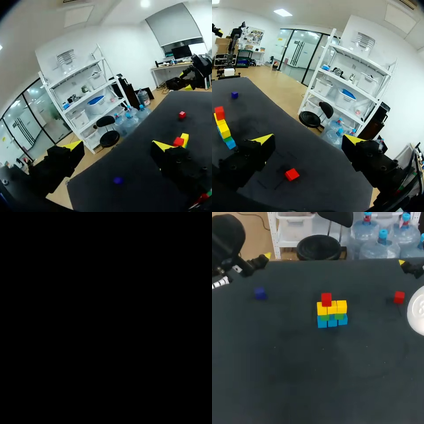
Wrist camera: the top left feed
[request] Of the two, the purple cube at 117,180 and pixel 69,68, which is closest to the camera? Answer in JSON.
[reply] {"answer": "purple cube at 117,180"}
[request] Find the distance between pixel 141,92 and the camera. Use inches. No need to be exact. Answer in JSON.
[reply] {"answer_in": 82}
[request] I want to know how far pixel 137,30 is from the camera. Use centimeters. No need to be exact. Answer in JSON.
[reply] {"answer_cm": 209}
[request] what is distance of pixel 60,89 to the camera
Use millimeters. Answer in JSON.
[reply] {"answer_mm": 1724}
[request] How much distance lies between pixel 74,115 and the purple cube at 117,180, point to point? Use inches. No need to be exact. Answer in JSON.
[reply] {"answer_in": 54}
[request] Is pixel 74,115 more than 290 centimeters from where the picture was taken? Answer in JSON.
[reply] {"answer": false}
